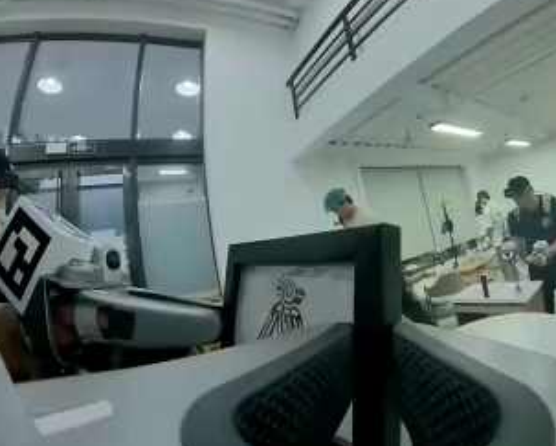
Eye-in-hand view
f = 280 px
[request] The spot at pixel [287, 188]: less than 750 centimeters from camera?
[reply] yes
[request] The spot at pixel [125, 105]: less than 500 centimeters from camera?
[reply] yes
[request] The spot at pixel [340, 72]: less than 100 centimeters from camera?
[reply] no
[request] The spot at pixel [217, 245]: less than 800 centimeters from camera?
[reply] yes
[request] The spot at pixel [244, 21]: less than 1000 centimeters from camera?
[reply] yes
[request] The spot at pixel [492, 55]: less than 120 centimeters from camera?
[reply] no
